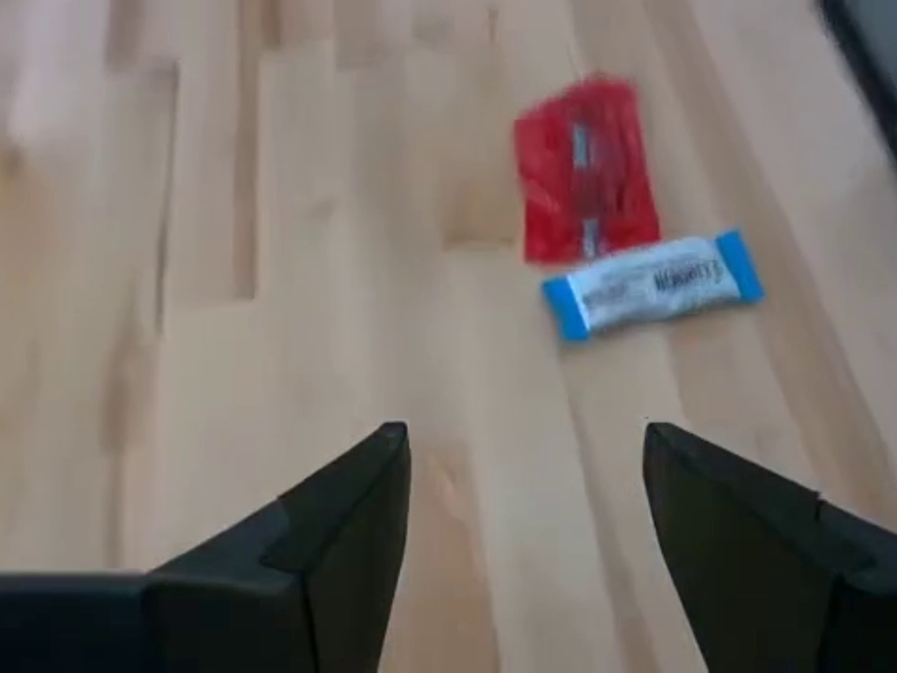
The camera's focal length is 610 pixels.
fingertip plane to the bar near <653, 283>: 16.0cm
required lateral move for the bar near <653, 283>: right
